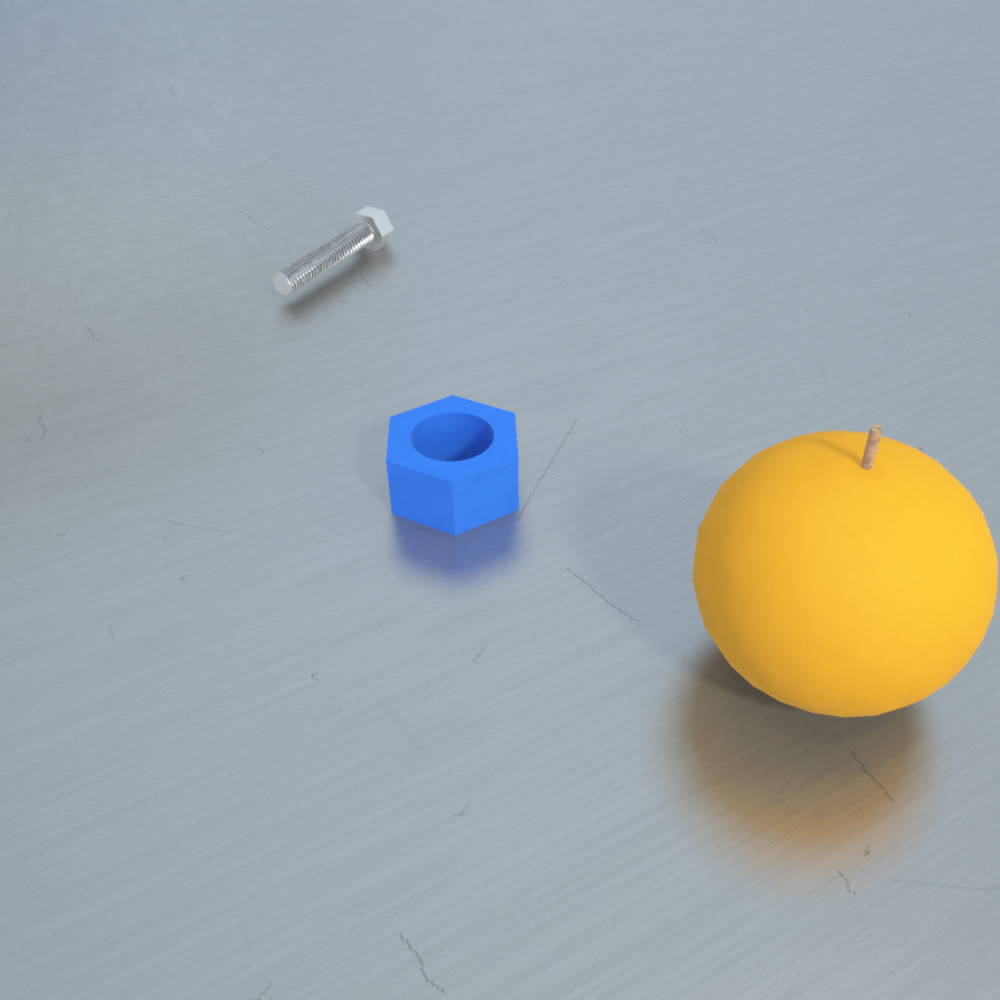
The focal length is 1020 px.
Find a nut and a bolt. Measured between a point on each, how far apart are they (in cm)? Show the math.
Nut: pixel (454, 484), depth: about 29.0 cm
Bolt: pixel (331, 254), depth: about 42.5 cm
Offset across the image: about 11.3 cm
Depth offset = 42.5 - 29.0 = 13.5 cm
Total distance = sqrt(offset across the image^2 + depth offset^2) = sqrt(11.3^2 + 13.5^2) = 17.6 cm
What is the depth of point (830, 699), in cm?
22.4
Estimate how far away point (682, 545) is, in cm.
29.7
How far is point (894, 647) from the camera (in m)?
0.212
